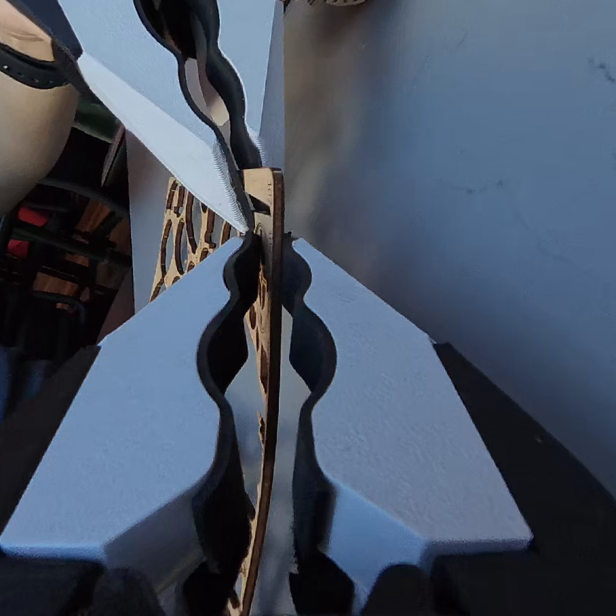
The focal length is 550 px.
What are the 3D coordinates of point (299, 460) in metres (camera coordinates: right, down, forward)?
(-0.002, 0.021, 0.078)

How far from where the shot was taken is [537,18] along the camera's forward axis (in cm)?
14.1

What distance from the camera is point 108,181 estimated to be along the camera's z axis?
4.239ft

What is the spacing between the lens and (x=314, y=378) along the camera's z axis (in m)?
0.11

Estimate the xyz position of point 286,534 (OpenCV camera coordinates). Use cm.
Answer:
(-0.8, 6.6, 16.4)

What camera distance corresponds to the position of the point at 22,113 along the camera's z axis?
1.102 ft

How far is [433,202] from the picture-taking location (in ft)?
0.50

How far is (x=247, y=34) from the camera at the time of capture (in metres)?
0.15

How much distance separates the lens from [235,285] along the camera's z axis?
0.361 ft

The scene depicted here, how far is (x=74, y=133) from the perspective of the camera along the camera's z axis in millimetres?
1297

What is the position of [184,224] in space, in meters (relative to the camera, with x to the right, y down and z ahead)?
(-0.057, -0.038, 0.240)

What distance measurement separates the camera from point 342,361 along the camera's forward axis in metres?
0.09
